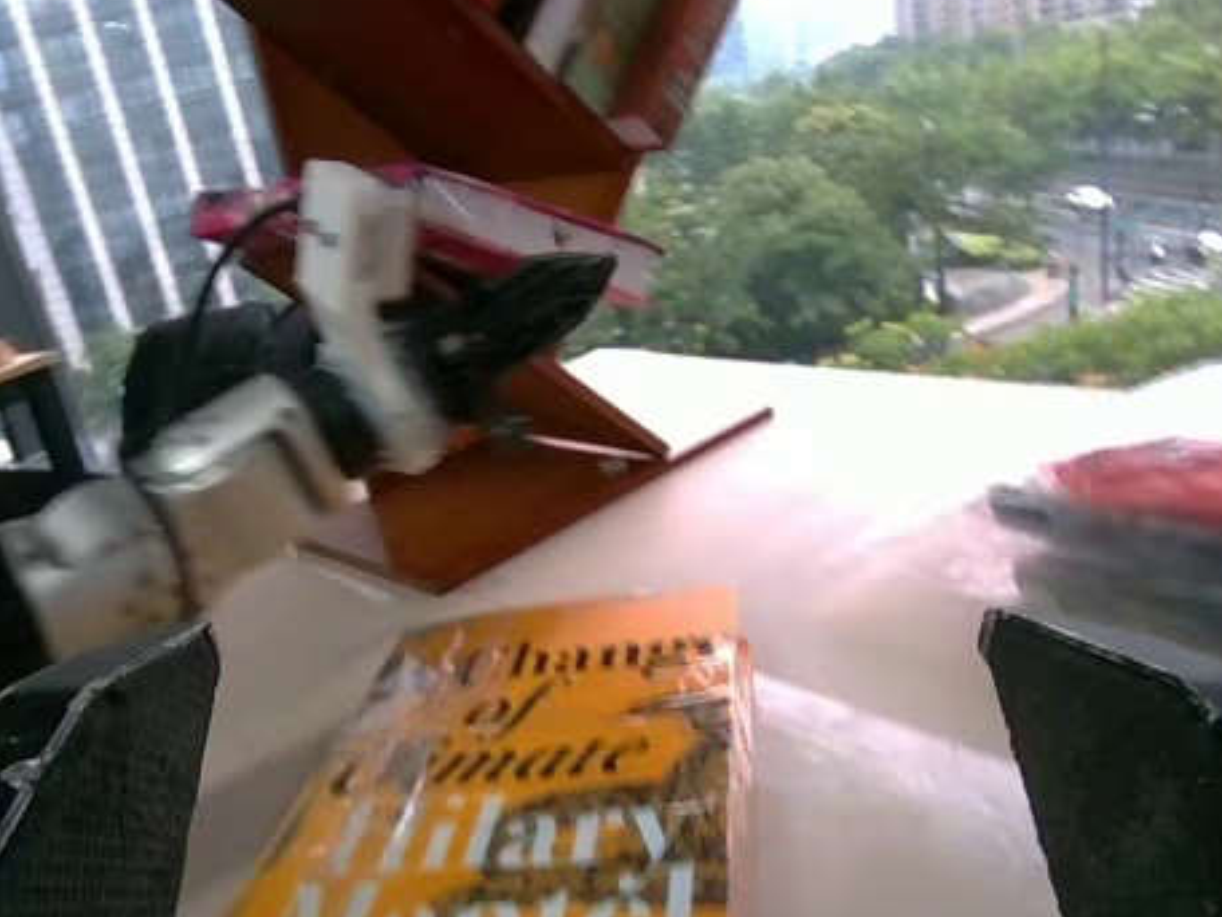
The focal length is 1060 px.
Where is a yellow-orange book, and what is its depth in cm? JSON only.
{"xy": [497, 904], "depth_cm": 26.0}
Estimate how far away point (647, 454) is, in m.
0.58
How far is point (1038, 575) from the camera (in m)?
0.36
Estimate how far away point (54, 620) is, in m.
0.33
